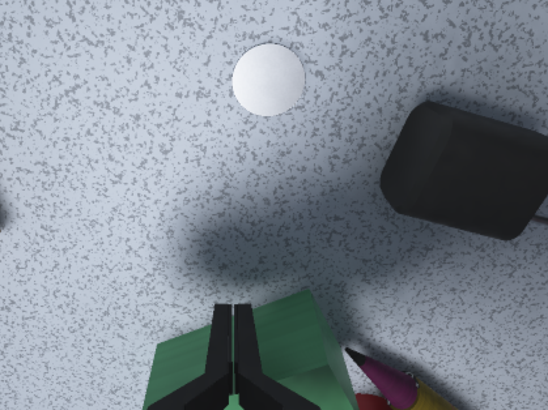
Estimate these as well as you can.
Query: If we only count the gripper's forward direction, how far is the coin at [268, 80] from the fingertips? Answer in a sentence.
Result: The remaining forward travel before the fingers are even with the coin at [268, 80] is 0.022 metres.
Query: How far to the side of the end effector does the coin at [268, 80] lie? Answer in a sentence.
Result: The lateral offset of the coin at [268, 80] from the gripper fingertips is 0.011 metres to the right.
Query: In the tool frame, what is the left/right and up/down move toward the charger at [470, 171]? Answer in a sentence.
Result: The horizontal and vertical correction to target the charger at [470, 171] is 0.070 metres to the right and 0.063 metres up.
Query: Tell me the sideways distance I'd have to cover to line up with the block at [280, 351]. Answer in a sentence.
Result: In the left-right direction, the block at [280, 351] is displaced from the claw by 0.018 metres to the right.
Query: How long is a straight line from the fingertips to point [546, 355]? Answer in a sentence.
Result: Point [546, 355] sits 0.150 metres from the gripper's fingertips.
